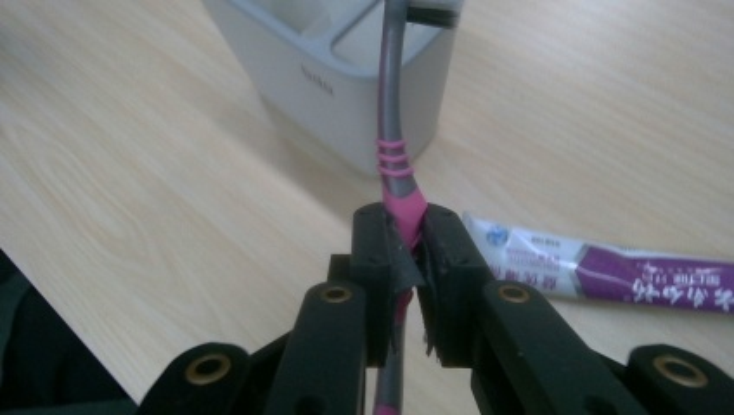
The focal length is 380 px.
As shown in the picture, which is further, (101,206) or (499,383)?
(101,206)

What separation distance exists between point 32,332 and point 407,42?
0.42m

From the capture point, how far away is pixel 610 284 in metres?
0.21

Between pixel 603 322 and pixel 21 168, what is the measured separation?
432mm

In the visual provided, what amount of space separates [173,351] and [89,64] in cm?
26.2

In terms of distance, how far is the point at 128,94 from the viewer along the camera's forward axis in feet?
1.02

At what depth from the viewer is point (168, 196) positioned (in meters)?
0.28

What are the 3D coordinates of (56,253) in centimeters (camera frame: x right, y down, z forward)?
(-22.4, 3.3, 26.9)

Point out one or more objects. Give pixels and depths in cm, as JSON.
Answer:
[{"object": "toothbrush", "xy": [393, 111], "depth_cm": 9.2}, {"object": "holder", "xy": [338, 59], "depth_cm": 16.2}]

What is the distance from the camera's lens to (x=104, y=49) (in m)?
0.33

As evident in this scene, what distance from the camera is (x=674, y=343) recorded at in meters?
0.22

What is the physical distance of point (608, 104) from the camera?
0.883ft

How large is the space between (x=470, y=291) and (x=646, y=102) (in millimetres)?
279

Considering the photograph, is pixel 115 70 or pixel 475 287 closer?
pixel 475 287

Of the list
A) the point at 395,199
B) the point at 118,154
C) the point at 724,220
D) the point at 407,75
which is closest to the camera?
the point at 395,199

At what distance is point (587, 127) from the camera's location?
10.43 inches

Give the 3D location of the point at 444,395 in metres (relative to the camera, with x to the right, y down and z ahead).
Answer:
(0.045, 0.109, 0.218)

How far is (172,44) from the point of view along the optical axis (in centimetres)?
32.5
